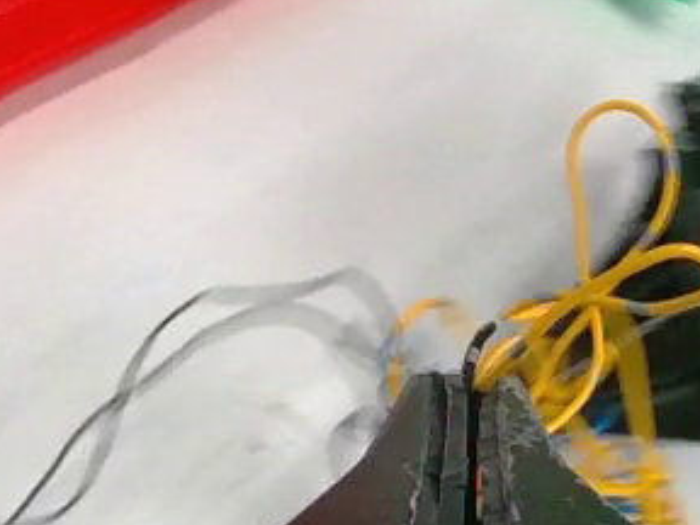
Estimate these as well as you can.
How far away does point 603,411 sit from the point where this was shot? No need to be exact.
~31 cm.

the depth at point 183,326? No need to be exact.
~38 cm.

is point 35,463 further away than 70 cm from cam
No.

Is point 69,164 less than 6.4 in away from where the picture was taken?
No.

